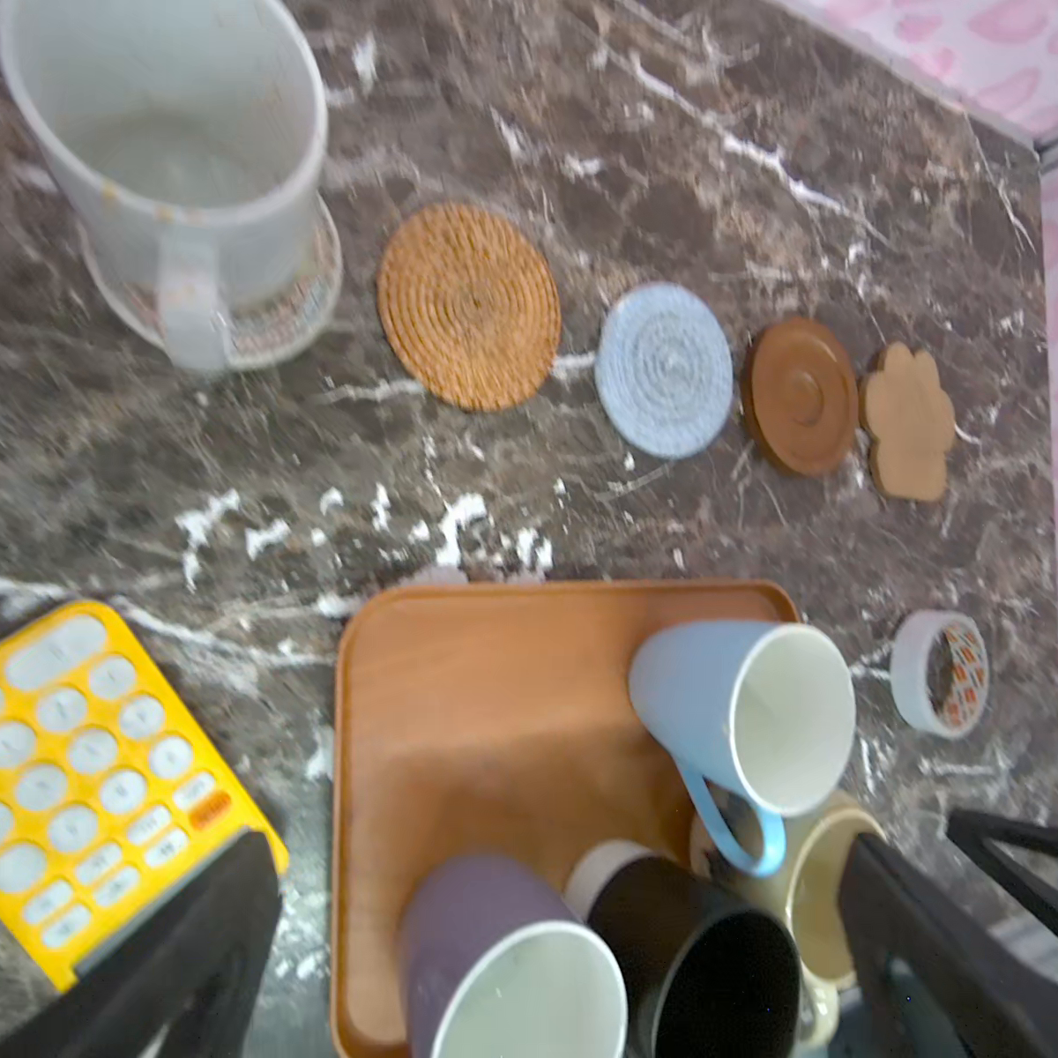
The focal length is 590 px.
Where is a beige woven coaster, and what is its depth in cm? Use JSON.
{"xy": [466, 292], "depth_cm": 33.0}
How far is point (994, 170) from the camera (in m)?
0.582
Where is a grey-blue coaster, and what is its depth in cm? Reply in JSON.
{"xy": [660, 365], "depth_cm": 38.3}
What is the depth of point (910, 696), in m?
0.464
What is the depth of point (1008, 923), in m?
0.528
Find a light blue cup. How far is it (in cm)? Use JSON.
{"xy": [708, 663], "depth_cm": 29.1}
